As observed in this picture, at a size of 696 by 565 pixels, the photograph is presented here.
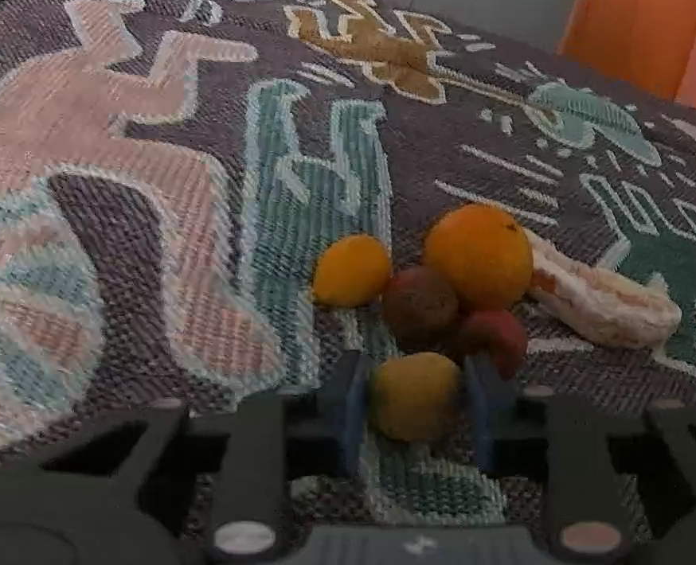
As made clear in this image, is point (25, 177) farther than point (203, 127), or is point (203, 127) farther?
point (203, 127)

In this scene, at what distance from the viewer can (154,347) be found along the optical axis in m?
0.17

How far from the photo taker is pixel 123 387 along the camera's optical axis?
153mm

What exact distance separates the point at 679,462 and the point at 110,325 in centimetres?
15.0

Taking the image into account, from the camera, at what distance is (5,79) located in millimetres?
237

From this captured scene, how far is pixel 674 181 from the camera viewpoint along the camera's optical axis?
0.36m

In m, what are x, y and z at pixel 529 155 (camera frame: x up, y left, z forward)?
(0.072, -0.103, 0.322)

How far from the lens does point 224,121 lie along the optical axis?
25.7 centimetres

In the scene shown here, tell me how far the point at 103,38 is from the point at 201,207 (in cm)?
15.7

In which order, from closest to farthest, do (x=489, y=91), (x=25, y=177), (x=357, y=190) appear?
(x=25, y=177) → (x=357, y=190) → (x=489, y=91)

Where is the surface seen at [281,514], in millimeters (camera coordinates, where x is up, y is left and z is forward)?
(-29, 9, 69)

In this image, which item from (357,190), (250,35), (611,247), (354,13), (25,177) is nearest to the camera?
(25,177)

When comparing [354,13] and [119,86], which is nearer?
[119,86]

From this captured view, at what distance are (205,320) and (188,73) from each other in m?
0.16

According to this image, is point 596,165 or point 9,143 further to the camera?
point 596,165

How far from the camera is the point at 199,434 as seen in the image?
0.317ft

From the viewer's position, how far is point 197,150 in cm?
23.3

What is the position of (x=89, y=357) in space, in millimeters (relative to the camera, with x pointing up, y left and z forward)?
(-22, 73, 156)

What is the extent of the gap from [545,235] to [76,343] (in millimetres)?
204

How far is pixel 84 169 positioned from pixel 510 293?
0.16 m

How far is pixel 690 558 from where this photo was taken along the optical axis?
0.05 meters

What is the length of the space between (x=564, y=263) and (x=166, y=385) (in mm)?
158

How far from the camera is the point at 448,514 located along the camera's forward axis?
152 millimetres
